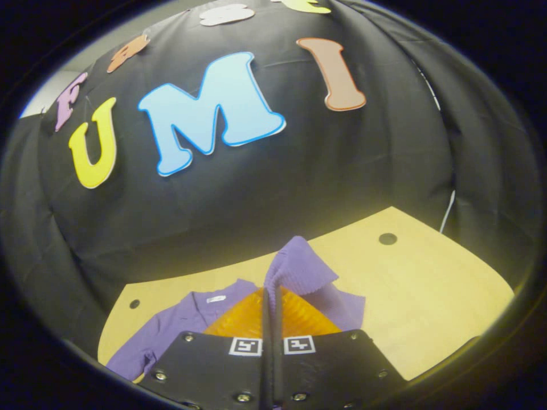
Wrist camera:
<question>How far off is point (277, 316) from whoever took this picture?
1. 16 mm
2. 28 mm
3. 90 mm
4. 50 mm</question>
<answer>3. 90 mm</answer>
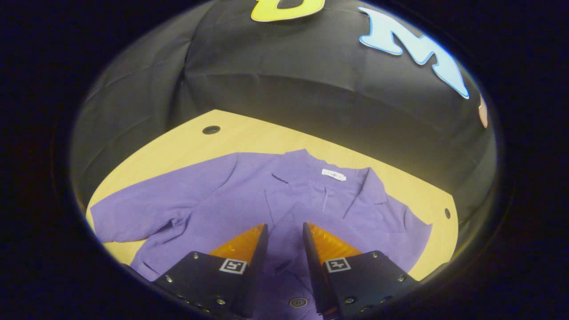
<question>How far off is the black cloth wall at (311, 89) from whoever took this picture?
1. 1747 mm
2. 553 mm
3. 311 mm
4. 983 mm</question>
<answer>3. 311 mm</answer>
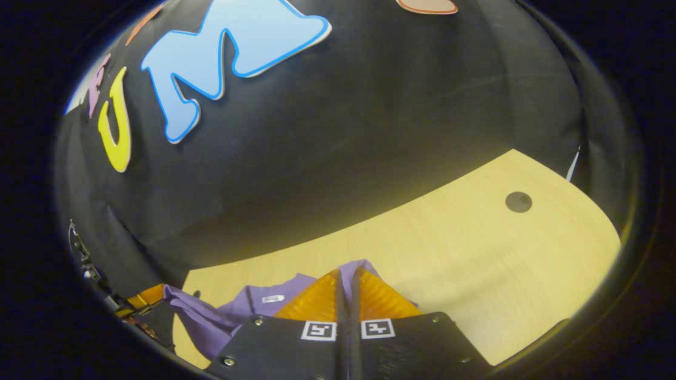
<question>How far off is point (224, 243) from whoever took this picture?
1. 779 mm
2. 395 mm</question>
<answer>2. 395 mm</answer>
